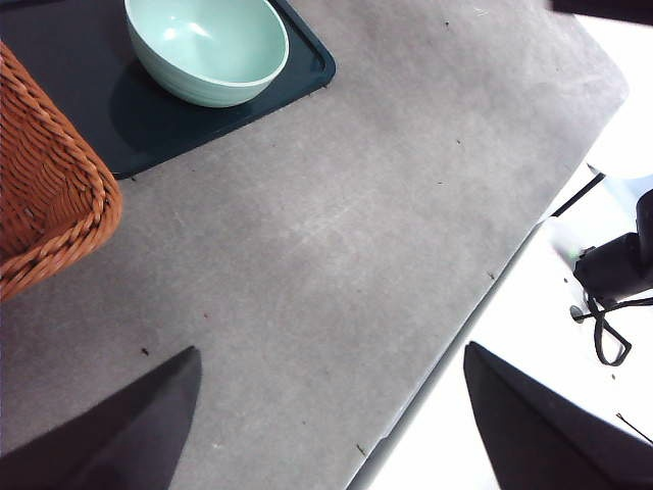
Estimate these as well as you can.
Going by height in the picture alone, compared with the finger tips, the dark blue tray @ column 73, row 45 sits higher.
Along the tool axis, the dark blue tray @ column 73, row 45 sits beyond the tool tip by 273 millimeters.
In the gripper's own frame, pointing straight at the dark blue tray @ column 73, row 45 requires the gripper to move up.
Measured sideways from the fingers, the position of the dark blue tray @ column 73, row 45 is 195 millimeters to the left.
